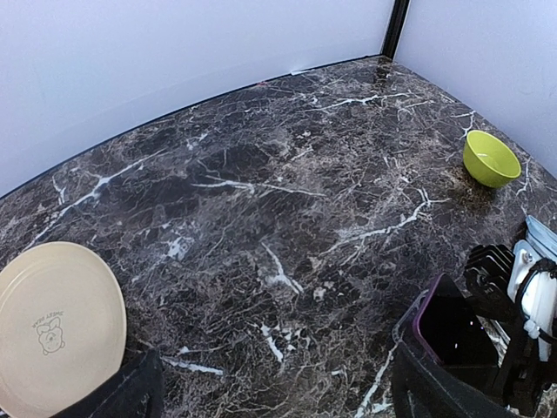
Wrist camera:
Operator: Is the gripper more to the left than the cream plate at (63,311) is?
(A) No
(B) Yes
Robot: (A)
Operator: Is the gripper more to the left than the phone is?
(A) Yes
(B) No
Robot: (A)
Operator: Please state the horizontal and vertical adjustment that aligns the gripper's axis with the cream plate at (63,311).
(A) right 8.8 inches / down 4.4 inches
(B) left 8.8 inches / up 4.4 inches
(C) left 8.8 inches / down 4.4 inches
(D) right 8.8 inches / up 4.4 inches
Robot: (C)
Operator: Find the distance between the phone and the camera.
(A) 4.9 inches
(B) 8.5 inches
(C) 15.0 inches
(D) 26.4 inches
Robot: (B)
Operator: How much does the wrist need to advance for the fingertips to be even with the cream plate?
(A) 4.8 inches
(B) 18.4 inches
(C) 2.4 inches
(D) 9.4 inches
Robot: (A)
